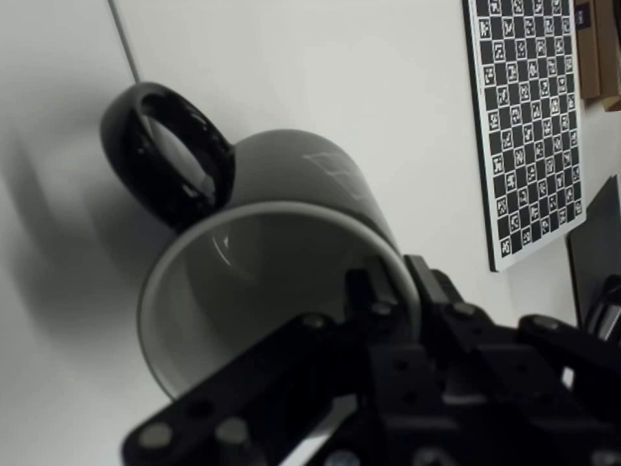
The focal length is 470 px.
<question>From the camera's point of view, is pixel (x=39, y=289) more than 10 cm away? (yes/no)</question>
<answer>Yes</answer>
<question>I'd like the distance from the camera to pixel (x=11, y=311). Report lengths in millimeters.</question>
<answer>178 mm</answer>
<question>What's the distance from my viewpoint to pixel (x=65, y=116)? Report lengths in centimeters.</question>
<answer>19.0 cm</answer>
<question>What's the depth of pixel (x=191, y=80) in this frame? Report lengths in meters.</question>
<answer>0.230 m</answer>
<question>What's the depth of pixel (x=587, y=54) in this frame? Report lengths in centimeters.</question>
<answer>65.4 cm</answer>
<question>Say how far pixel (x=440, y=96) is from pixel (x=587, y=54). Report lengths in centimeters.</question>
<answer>39.3 cm</answer>
